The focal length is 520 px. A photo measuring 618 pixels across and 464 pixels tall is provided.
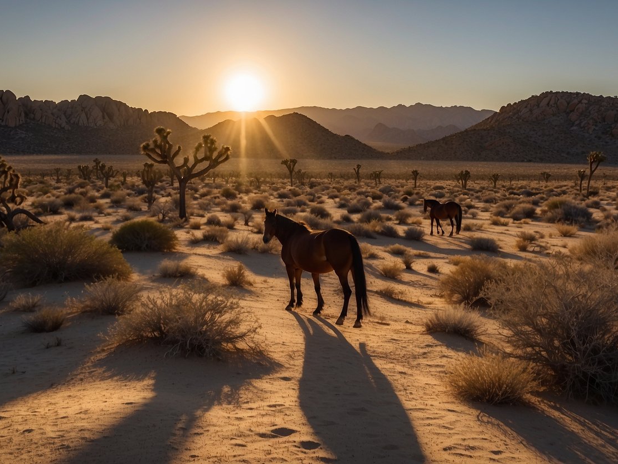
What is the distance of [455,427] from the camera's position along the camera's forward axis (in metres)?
5.15

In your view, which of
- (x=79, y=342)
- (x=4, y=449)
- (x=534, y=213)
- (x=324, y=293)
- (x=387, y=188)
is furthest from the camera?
(x=387, y=188)

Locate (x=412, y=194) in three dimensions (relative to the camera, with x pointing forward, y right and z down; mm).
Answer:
(40460, 7988, -2871)

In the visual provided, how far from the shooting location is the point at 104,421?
4.58m

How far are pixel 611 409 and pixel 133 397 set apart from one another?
5287 mm

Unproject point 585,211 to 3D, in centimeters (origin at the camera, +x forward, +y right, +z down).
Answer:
(2511, 1332, -98)

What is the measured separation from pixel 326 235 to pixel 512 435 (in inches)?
172

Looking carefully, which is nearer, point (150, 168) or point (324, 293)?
point (324, 293)

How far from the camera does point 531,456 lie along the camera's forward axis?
15.3ft

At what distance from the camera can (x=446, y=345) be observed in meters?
8.19

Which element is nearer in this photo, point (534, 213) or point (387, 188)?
point (534, 213)

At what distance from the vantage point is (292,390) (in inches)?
231

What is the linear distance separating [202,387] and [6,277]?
7395 mm

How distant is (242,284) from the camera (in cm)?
1160

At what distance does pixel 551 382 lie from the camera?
6.36m

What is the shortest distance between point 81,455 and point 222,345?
9.38ft

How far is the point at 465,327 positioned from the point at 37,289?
8.22 meters

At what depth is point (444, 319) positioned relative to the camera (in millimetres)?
8748

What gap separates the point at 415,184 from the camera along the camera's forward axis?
2073 inches

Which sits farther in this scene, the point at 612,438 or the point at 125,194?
the point at 125,194

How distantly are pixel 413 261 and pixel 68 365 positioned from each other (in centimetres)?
1169

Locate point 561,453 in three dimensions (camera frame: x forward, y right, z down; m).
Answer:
(4.77, 2.31, 2.02)

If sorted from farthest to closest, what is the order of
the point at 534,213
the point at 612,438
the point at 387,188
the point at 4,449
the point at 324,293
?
the point at 387,188 → the point at 534,213 → the point at 324,293 → the point at 612,438 → the point at 4,449
